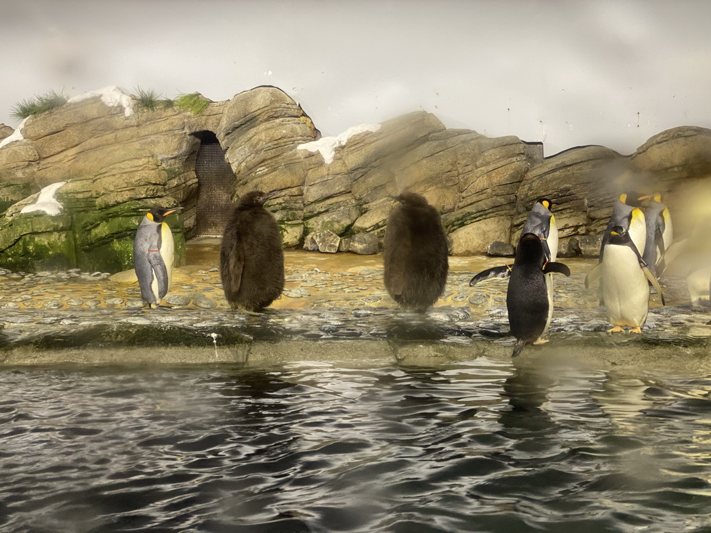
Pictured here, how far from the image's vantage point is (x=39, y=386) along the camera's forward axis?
3.59 metres

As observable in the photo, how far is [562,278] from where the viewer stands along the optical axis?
24.4ft

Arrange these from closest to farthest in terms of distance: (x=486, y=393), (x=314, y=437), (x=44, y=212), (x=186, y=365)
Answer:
(x=314, y=437), (x=486, y=393), (x=186, y=365), (x=44, y=212)

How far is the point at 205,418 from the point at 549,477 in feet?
4.82

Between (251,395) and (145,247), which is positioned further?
(145,247)

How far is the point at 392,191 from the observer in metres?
11.0

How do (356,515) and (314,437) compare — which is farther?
(314,437)

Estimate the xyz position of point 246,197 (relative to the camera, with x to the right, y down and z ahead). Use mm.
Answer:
(-897, -567, 5727)

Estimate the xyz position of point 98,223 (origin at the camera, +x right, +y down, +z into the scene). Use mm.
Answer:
(-3072, -511, 8359)

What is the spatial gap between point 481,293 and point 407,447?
411cm

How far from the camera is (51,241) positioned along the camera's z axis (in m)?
8.23

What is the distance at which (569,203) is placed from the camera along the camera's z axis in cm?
1012

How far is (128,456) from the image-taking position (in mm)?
2566

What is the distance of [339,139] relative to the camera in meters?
11.8

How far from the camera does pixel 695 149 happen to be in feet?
31.7

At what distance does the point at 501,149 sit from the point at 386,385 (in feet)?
26.1

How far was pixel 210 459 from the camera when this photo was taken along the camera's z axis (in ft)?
8.35

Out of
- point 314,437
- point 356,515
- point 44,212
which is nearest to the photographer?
point 356,515

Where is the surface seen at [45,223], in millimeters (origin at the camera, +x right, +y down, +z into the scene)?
(-3647, -510, 8211)

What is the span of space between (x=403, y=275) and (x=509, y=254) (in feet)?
14.7

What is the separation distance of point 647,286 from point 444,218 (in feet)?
19.4

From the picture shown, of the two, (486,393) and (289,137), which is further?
(289,137)

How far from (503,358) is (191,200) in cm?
929
